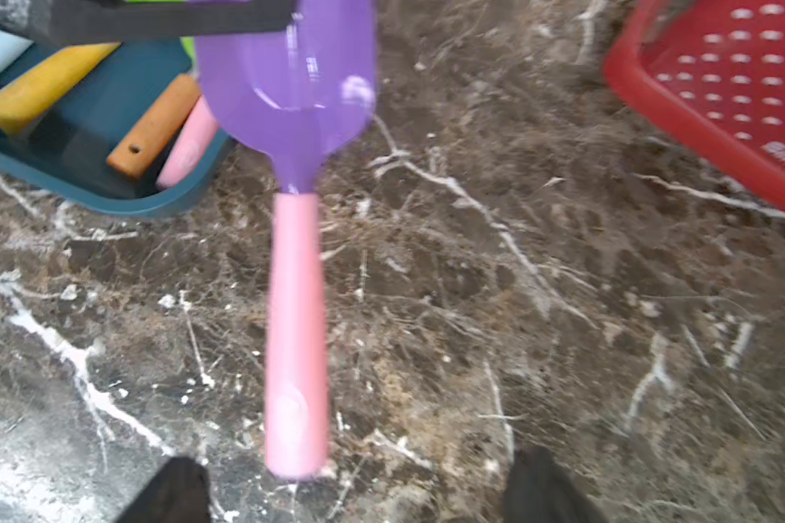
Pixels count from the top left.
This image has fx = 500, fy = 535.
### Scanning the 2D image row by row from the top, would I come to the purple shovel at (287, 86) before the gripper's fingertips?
Yes.

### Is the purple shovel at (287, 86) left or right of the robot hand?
Left.

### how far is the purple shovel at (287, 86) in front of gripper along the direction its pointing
12.4 cm.

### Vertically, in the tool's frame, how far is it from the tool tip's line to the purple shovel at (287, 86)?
Up: 3.7 cm.

